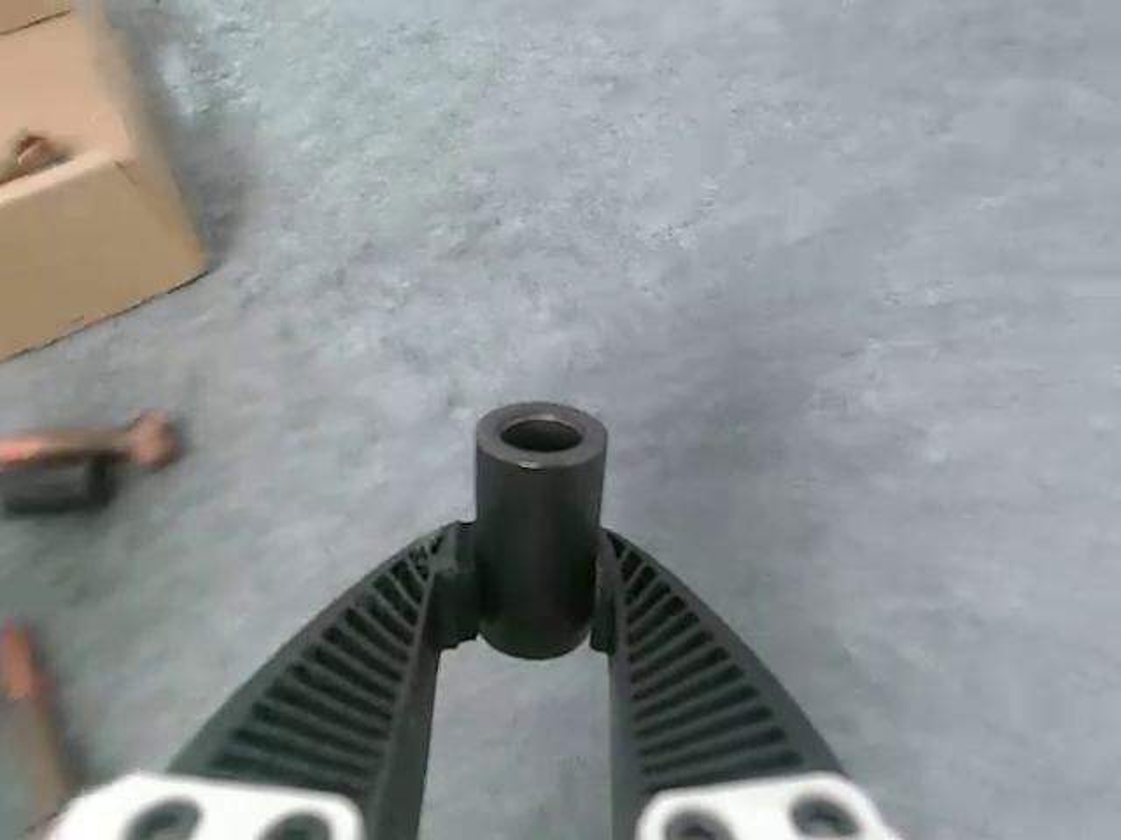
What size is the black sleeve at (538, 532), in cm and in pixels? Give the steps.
Actual size: about 4.2 cm
Opposite edges: (536, 659), (542, 403)
Size in the image = sqrt((542 - 536)^2 + (659 - 403)^2) = 256 px
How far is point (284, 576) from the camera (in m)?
0.265
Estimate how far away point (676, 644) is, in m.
0.102
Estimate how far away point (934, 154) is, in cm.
33.3
